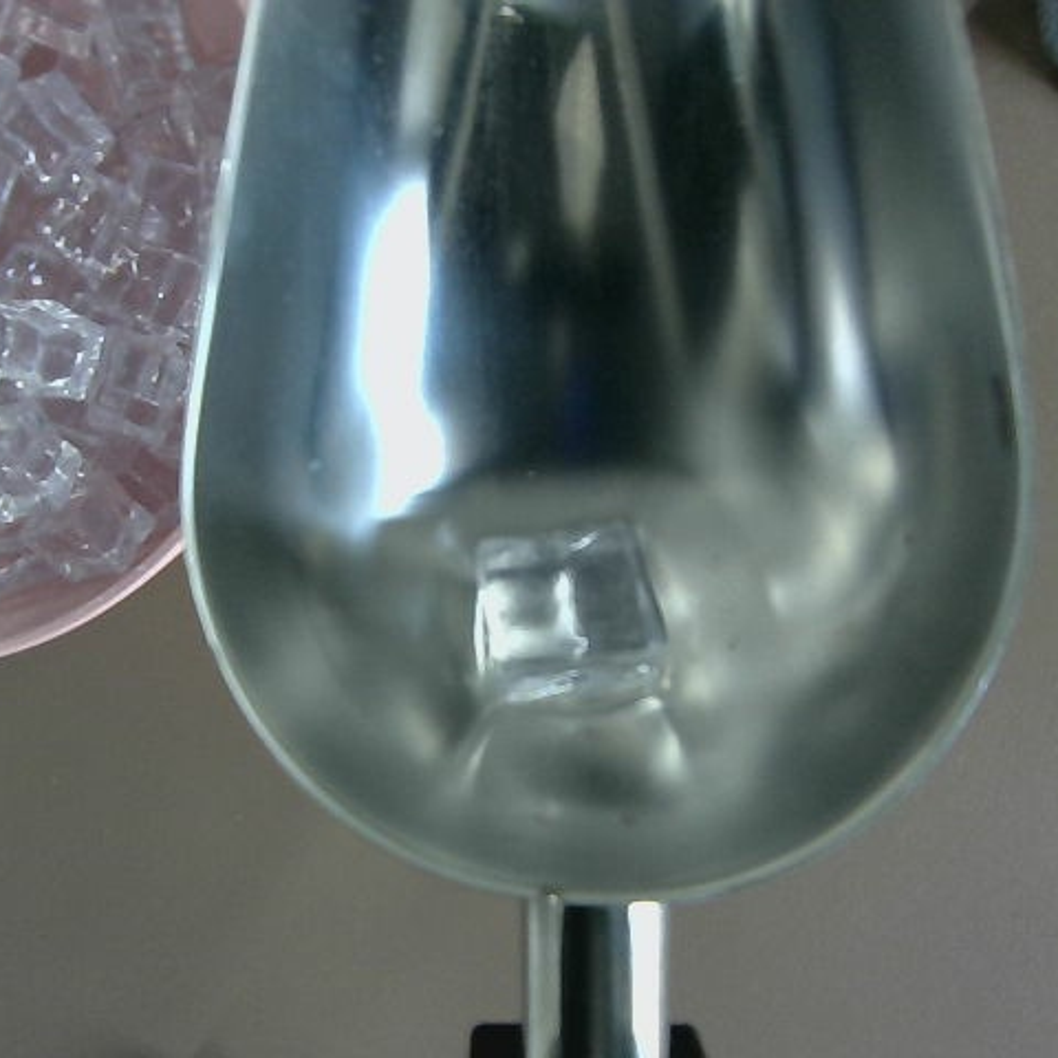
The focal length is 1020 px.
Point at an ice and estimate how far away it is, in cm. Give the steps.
Position in the image: (569, 629)
Edge pixels: (477, 612), (660, 612)
Apparent span = 660 - 477 = 183 px
Actual span ≈ 2.6 cm
Depth = focal length · actual span / apparent span = 1020 · 2.6 / 183 = 14.5 cm
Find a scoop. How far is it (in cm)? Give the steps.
Position in the image: (605, 490)
Edge pixels: (186, 529), (1026, 529)
Apparent span = 1026 - 186 = 840 px
Actual span ≈ 12.3 cm
Depth = focal length · actual span / apparent span = 1020 · 12.3 / 840 = 14.9 cm
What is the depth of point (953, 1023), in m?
0.305
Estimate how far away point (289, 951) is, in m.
0.328
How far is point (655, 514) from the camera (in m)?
0.152
